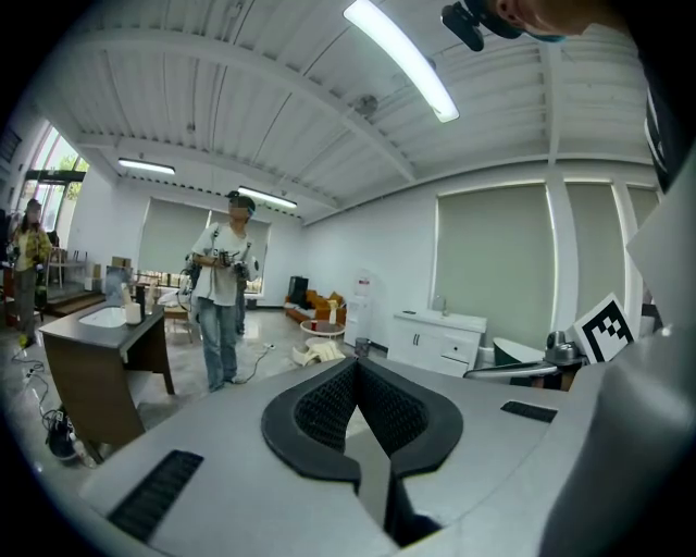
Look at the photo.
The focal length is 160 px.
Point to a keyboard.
I don't see any keyboard in this image.
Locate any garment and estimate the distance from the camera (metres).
<323, 351>, 0.59 m
